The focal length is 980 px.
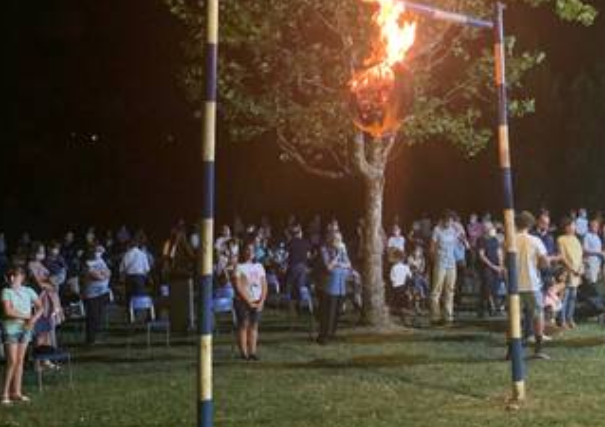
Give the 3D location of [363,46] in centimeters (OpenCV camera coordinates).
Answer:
(118, -327, 1904)

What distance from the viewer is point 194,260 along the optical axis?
23.5 metres

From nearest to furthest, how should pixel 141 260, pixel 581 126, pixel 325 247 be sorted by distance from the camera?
pixel 325 247 < pixel 141 260 < pixel 581 126

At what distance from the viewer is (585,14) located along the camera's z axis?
18811 mm

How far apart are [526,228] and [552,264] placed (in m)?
3.59

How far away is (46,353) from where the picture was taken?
43.3 feet

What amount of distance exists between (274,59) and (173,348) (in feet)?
20.5

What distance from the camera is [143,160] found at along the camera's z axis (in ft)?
148

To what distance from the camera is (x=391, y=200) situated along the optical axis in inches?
1633

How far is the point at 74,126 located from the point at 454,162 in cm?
1681

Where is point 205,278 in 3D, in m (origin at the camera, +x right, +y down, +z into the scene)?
(-0.78, 0.52, 8.16)

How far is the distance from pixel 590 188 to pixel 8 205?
24631 millimetres

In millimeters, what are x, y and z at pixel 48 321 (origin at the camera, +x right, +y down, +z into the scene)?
(-3668, 1556, 14711)

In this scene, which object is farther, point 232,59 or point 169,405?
point 232,59

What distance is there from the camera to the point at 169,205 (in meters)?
44.7

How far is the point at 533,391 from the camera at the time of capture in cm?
1159

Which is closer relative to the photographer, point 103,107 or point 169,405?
point 169,405

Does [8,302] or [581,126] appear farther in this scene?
[581,126]

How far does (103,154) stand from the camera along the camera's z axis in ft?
151

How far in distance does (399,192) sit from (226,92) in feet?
73.8

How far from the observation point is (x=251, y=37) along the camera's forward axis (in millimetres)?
18732

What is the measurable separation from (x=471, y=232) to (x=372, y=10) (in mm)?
8511

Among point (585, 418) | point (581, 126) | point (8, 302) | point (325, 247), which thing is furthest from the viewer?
point (581, 126)
